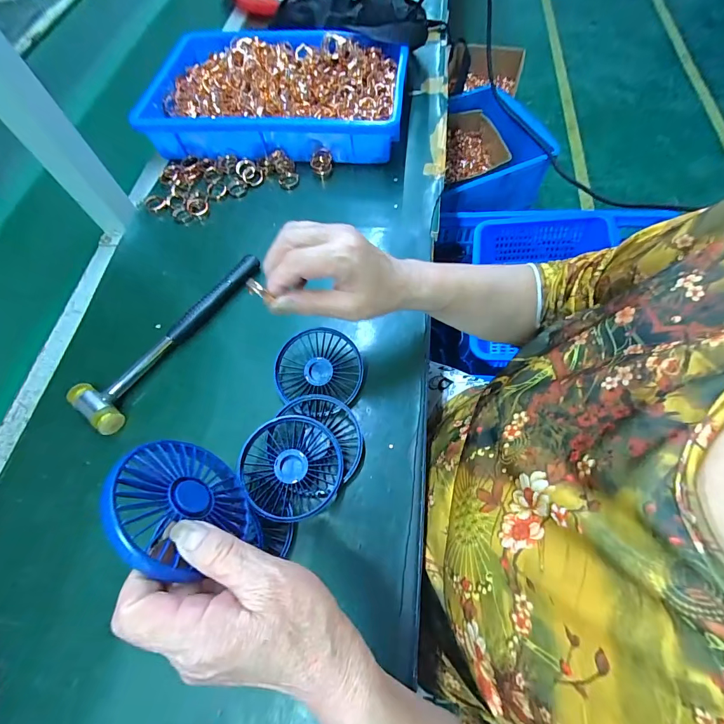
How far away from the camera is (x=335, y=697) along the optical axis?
18.5 centimetres

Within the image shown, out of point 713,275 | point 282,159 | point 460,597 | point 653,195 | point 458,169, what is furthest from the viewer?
point 653,195

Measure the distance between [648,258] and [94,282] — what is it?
56.1cm

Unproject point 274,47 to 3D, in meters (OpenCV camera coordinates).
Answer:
(-0.127, -0.459, 0.533)

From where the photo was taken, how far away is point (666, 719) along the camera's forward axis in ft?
0.44

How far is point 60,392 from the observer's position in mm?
383

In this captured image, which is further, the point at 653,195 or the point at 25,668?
the point at 653,195

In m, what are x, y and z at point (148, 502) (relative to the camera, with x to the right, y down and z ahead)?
(-0.119, 0.078, 0.204)

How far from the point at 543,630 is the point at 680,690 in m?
0.06

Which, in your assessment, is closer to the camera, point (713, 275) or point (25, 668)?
point (713, 275)

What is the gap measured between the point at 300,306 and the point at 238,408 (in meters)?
0.16

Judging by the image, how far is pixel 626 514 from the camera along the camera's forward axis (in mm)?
166

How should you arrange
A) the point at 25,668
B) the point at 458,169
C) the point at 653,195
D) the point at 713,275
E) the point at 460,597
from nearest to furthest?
the point at 713,275
the point at 460,597
the point at 25,668
the point at 458,169
the point at 653,195

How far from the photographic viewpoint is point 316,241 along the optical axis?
0.861 feet

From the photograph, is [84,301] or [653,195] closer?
[84,301]

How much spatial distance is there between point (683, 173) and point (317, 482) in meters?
1.99

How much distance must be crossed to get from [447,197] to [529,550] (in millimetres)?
1068

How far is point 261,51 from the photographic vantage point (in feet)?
1.75

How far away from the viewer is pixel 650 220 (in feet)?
2.82

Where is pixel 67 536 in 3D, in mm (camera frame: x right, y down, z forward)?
(-263, 156, 326)

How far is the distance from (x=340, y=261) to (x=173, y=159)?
0.43 meters

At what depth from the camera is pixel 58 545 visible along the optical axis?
322 millimetres

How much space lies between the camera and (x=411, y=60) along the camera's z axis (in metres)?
0.61
